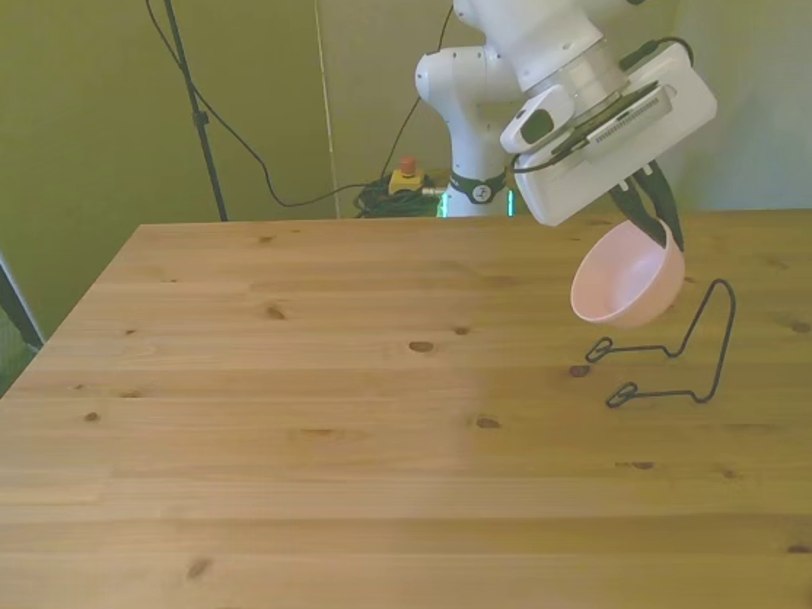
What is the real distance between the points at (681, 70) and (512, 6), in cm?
17.3
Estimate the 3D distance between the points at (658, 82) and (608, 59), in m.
0.059
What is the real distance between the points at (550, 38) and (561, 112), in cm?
6.6
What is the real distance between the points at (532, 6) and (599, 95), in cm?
9.8
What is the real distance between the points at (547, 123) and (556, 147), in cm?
2.7
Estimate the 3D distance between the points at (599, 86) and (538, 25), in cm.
7.7
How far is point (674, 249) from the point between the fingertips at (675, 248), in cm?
1.3
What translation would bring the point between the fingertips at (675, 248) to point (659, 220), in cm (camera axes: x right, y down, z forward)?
-2.4, -2.7, -1.7
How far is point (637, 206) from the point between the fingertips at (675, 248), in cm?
6.6
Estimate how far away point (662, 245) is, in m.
0.587
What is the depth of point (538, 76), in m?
0.529
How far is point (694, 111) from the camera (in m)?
0.546
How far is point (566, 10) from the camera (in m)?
0.508
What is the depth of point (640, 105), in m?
0.548
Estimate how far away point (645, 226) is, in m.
0.582
